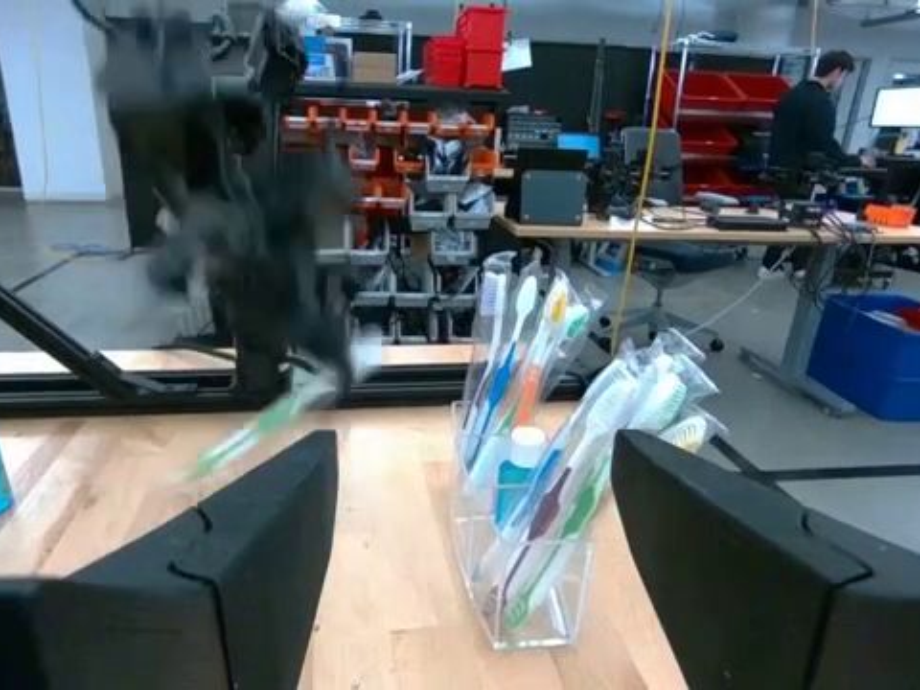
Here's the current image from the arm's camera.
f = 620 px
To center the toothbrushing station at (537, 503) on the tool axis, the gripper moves 5.8 cm to the right and 14.9 cm down.
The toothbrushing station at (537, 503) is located 25.7 cm from the end effector's fingertips.
